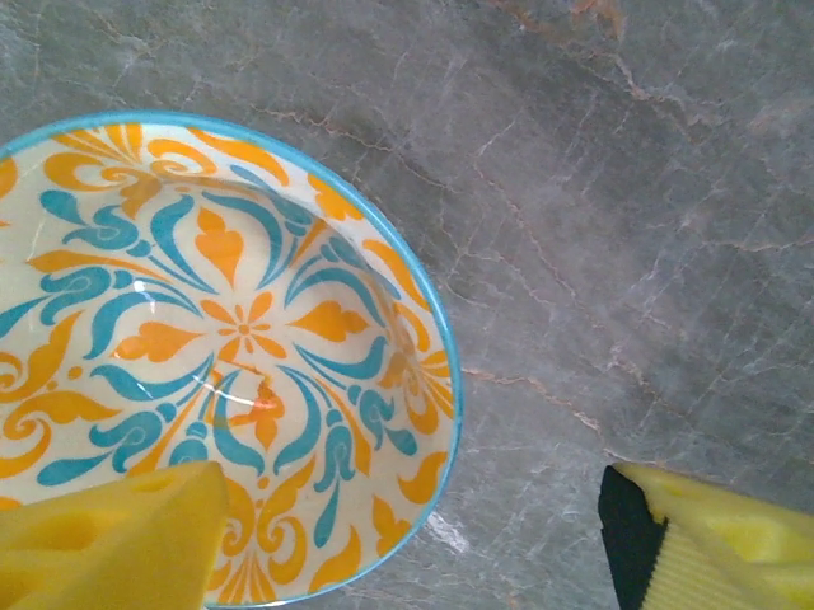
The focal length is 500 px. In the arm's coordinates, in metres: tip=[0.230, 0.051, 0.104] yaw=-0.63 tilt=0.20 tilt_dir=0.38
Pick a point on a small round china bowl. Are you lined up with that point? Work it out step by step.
Small round china bowl: pixel (210, 301)
Where the gripper would land: (380, 328)
Error right in the picture ≈ -0.055 m
Error up in the picture ≈ 0.018 m
Picture right, in the arm's axes = (cos(yaw), sin(yaw)) = (cos(-0.63), sin(-0.63)) = (0.808, -0.589)
Picture up, in the arm's axes = (-sin(yaw), cos(yaw)) = (0.589, 0.808)
Move = error right × picture right + error up × picture up = -0.055 × (0.808, -0.589) + 0.018 × (0.589, 0.808) = (-0.034, 0.047) m
Target = tip + move = (0.230, 0.051) + (-0.034, 0.047) = (0.196, 0.098) m
Distance to move = √((-0.034)² + 0.047²) = 0.058 m
Lined up (within 0.02 m)? 0.058 ≥ 0.02, so no
